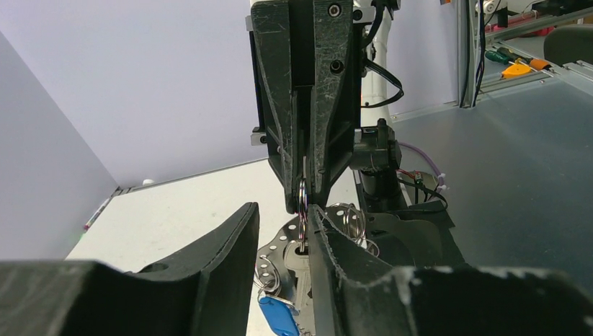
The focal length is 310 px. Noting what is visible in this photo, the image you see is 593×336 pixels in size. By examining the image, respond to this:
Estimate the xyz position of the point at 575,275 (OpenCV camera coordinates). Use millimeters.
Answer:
(340, 130, 377)

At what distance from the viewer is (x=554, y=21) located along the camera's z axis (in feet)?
3.52

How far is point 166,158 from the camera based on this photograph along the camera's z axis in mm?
934

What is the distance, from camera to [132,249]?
68.2cm

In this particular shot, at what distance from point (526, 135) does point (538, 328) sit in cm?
73.0

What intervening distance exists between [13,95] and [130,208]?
0.38 m

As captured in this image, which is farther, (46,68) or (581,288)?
(46,68)

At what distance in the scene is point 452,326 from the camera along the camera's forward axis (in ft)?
0.10

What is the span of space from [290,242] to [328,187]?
3.6cm

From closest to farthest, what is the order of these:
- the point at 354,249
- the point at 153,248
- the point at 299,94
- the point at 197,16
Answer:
the point at 354,249, the point at 299,94, the point at 153,248, the point at 197,16

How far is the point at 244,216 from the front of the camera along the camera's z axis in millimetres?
119

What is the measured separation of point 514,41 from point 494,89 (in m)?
0.41

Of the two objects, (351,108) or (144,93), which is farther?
(144,93)

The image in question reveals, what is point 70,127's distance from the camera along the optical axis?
0.87 meters

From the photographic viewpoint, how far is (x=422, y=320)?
3.0cm

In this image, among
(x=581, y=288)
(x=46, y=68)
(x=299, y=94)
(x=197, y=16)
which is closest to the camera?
(x=299, y=94)

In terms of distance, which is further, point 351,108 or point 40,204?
point 40,204

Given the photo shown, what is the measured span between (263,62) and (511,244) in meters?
0.44

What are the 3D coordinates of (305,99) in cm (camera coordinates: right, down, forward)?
(0.5, -4.2, 19.3)

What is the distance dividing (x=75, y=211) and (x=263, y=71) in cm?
89.2

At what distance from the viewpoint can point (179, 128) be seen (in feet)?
2.88

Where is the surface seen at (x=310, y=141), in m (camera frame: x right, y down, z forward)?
(0.007, -0.014, 0.164)

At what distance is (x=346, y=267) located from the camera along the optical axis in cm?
7.5
